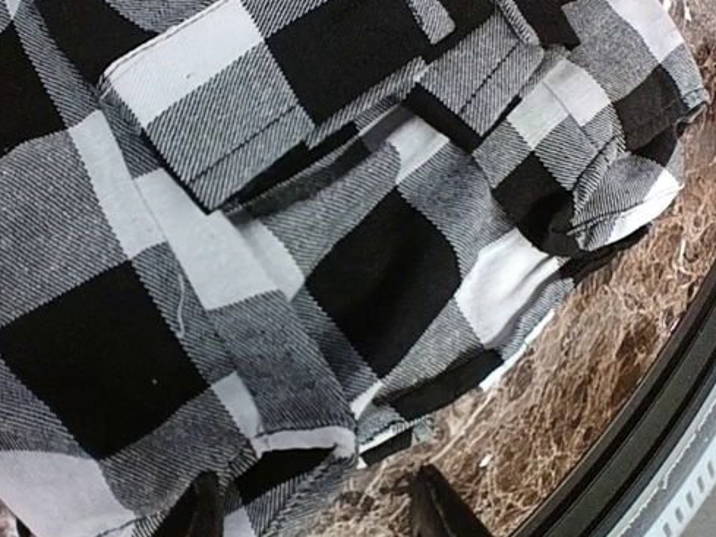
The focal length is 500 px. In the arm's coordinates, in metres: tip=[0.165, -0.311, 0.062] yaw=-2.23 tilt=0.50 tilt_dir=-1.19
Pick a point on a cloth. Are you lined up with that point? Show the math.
Cloth: pixel (239, 164)
Going straight down, the gripper lands at: (290, 443)
Error right in the picture: about -0.010 m
Error up in the picture: about 0.069 m
Picture right, in the arm's axes = (cos(yaw), sin(yaw)) = (cos(-2.23), sin(-2.23)) = (-0.612, -0.790)
Picture up, in the arm's axes = (-sin(yaw), cos(yaw)) = (0.790, -0.612)
Move = error right * picture right + error up * picture up = -0.010 * (-0.612, -0.790) + 0.069 * (0.790, -0.612) = (0.061, -0.034) m
Goal = tip + move = (0.165, -0.311) + (0.061, -0.034) = (0.226, -0.345) m
Distance to move = sqrt(0.061^2 + (-0.034)^2) = 0.070 m
Lined up (within 0.02 m)? 0.070 >= 0.02, so no
